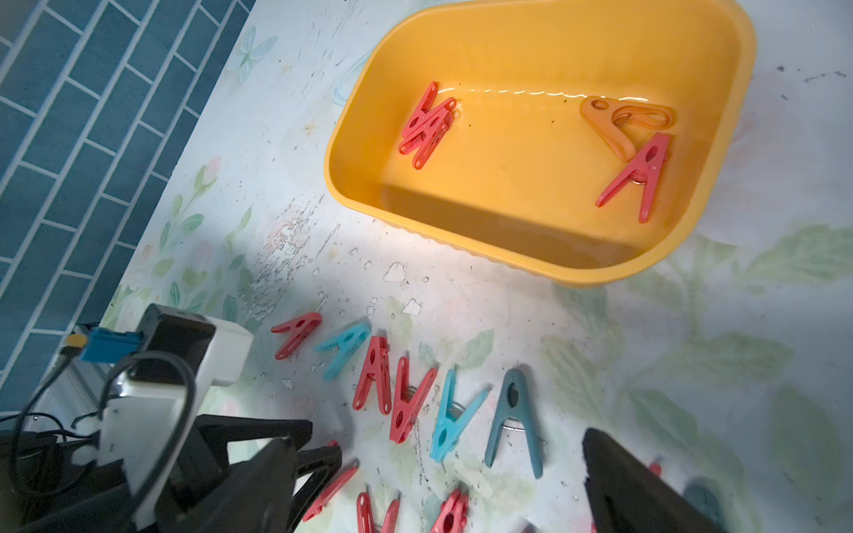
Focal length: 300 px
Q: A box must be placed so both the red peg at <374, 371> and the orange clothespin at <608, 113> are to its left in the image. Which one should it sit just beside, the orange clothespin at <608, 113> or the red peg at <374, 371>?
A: the orange clothespin
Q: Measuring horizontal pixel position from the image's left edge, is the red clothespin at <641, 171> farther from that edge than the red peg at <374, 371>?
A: yes
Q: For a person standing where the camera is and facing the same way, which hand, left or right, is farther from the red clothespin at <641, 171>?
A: left
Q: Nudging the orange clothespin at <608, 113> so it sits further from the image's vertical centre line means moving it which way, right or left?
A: right
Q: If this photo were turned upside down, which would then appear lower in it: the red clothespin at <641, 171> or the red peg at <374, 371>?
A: the red clothespin
